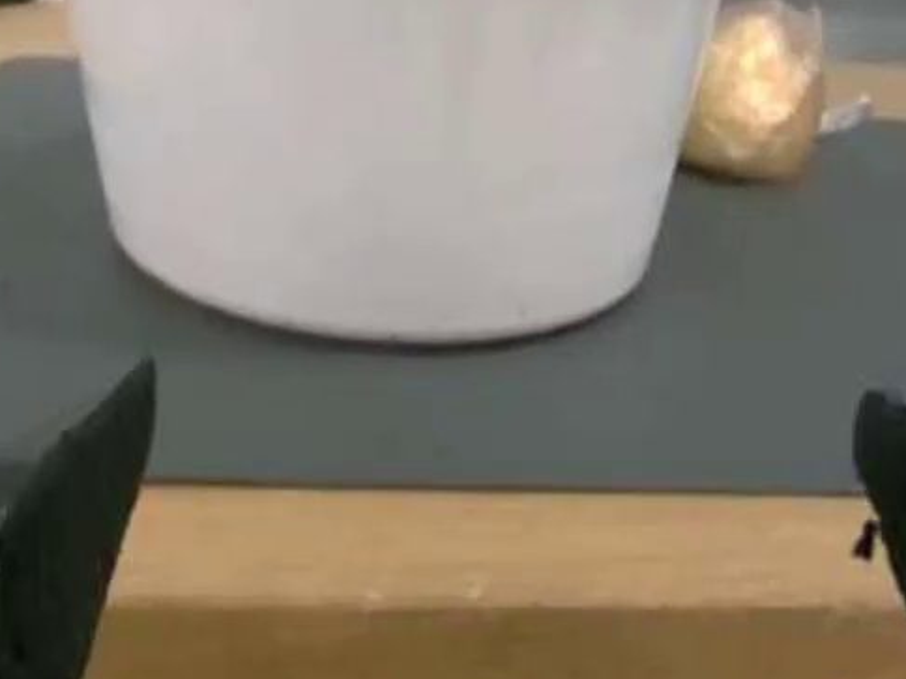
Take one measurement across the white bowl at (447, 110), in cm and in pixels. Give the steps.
Actual size: about 18.4 cm
Endpoints: (83, 73), (679, 134)
Size in the image = sqrt((679 - 83)^2 + (134 - 73)^2) = 599 px
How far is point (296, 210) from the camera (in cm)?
25.4
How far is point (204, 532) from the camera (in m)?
0.208
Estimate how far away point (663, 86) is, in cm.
27.5
